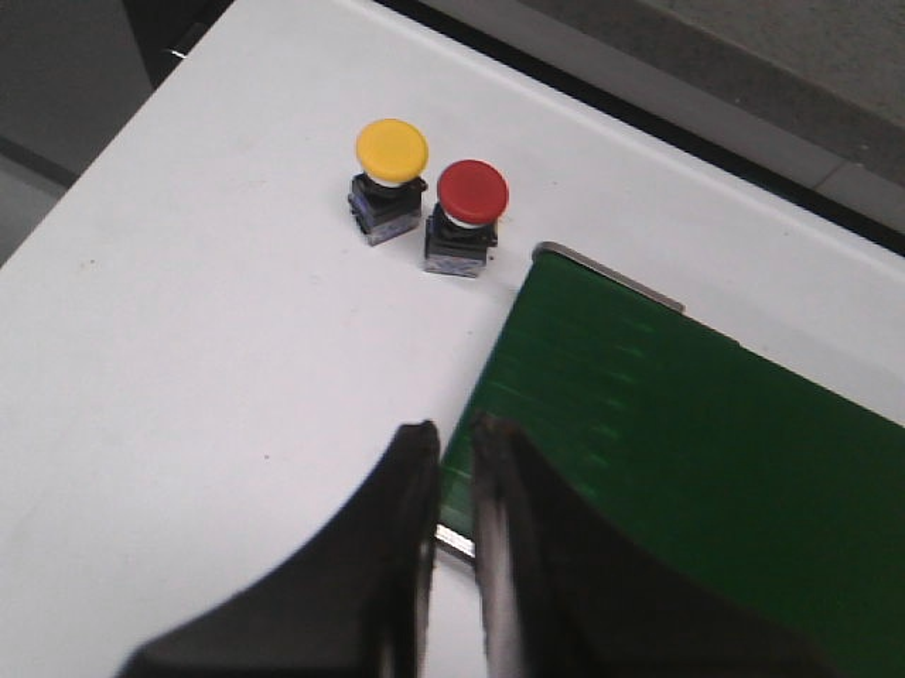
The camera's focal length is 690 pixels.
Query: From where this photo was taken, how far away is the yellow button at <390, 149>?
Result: 363 millimeters.
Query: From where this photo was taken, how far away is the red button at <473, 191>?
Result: 360 millimeters.
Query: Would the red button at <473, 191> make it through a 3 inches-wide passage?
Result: Yes.
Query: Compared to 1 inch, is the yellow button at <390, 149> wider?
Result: Yes.
